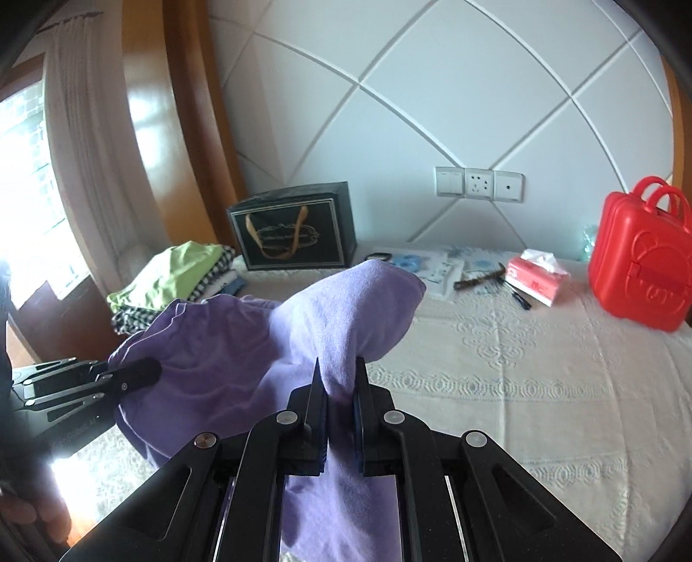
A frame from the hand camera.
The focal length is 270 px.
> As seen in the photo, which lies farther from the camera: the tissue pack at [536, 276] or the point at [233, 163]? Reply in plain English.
The point at [233, 163], by depth.
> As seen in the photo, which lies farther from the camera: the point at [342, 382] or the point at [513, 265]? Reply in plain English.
The point at [513, 265], by depth.
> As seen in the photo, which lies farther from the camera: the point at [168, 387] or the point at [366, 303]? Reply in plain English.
The point at [168, 387], by depth.
